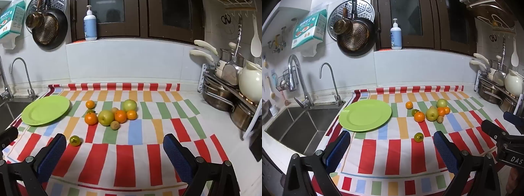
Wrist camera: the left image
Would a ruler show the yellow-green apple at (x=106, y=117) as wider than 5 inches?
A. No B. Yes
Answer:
A. No
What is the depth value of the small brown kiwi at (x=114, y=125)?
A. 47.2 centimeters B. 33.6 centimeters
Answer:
B. 33.6 centimeters
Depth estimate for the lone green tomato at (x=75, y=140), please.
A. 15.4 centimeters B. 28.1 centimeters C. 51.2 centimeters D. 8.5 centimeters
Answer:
B. 28.1 centimeters
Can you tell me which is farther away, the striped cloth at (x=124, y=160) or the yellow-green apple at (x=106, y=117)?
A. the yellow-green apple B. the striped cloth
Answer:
A. the yellow-green apple
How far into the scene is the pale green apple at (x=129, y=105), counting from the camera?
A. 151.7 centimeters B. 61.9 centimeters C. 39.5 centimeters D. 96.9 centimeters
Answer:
C. 39.5 centimeters
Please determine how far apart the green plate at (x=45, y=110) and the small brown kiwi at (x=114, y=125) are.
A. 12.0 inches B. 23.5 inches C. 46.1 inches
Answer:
A. 12.0 inches
